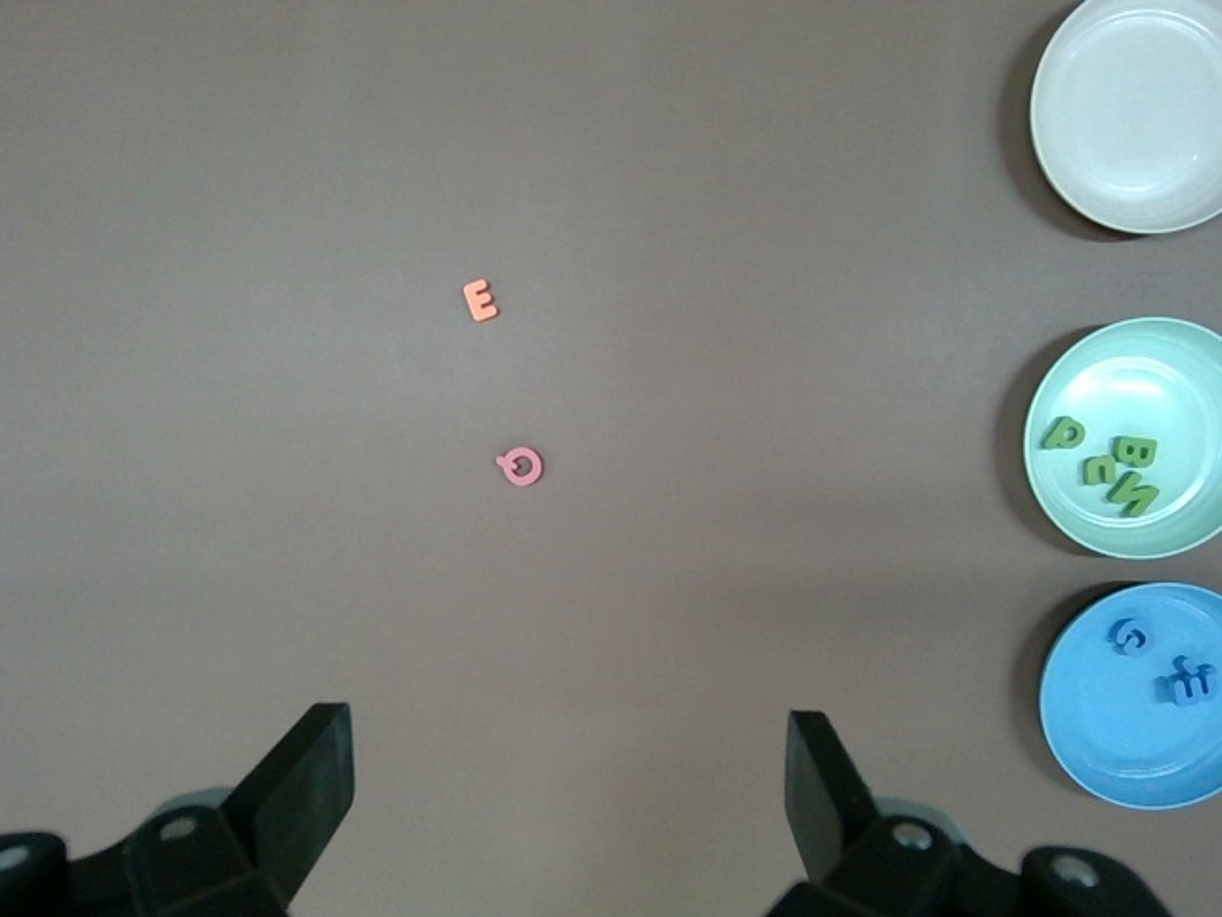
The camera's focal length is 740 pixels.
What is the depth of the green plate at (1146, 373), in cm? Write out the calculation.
True size: about 19.5 cm
Edges: (1121, 321), (1121, 558)
Size in pixels = 558 - 321 = 237 px
Depth = focal length * true size / size in pixels = 740 * 19.5 / 237 = 60.9 cm
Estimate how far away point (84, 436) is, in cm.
64.6
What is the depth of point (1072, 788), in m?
0.651
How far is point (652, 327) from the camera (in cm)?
62.6
